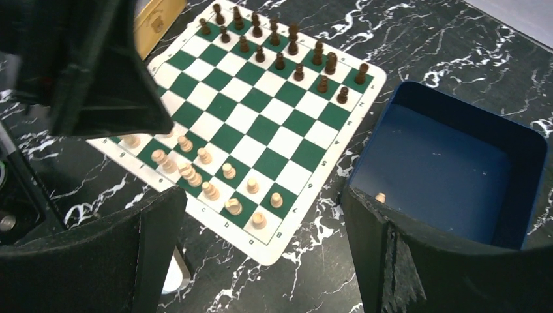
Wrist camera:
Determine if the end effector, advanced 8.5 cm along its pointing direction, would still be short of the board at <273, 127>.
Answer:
yes
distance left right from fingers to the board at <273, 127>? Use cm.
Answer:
0.6 cm to the right
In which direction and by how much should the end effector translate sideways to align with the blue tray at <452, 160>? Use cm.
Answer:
24.5 cm to the right
